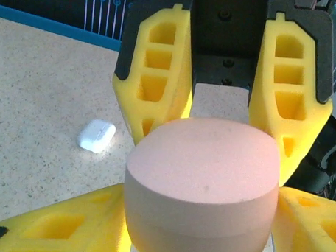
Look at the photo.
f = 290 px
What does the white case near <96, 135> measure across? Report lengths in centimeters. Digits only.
4.3

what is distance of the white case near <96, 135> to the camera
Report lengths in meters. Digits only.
0.426

